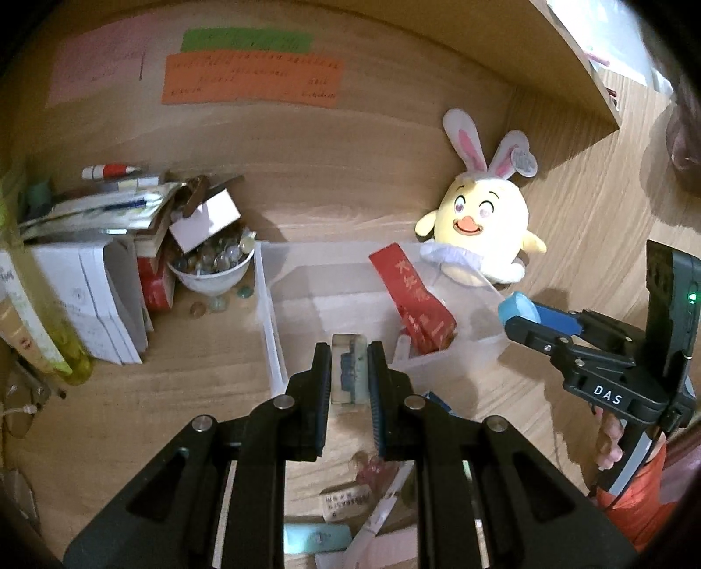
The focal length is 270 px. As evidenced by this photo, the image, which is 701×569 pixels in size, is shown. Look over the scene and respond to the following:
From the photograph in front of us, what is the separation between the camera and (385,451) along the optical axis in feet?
0.21

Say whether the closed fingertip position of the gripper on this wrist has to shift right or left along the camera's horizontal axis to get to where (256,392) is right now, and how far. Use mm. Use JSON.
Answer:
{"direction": "left", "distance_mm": 83}

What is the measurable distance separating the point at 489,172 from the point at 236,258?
0.38 m

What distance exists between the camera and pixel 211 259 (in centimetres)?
24.8

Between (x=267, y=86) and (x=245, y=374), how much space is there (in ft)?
1.01

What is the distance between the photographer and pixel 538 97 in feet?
0.95

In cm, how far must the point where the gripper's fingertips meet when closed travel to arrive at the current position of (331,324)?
17.0

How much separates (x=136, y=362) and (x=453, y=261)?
0.40 metres

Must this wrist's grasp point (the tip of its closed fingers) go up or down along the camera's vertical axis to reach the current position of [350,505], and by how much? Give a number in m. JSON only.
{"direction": "down", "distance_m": 0.125}

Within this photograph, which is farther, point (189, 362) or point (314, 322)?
point (314, 322)

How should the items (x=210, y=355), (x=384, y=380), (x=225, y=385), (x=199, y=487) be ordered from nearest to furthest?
(x=199, y=487)
(x=384, y=380)
(x=225, y=385)
(x=210, y=355)

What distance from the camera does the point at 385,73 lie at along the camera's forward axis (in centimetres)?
26.7

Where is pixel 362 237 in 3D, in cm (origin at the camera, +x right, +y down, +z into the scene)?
(2.0, -7.5, 43.0)

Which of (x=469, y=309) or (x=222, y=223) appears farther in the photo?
(x=469, y=309)

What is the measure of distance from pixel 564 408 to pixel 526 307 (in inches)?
8.58

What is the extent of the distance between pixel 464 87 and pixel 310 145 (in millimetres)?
263

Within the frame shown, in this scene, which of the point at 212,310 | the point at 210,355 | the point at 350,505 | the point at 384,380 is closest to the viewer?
the point at 384,380

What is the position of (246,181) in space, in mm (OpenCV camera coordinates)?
(-129, -127, 299)

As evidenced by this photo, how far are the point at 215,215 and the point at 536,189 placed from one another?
0.47 meters

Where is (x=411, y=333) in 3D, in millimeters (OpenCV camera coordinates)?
(66, 53, 281)

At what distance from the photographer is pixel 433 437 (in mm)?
62

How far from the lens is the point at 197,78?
19.1cm

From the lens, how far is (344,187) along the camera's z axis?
363 millimetres

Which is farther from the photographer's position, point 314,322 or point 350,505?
point 314,322

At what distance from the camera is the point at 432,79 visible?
0.950 ft

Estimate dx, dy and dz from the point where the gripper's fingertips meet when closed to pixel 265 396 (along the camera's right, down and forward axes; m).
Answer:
(-0.074, 0.065, 0.085)

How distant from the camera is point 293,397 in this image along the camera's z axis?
8.1 cm
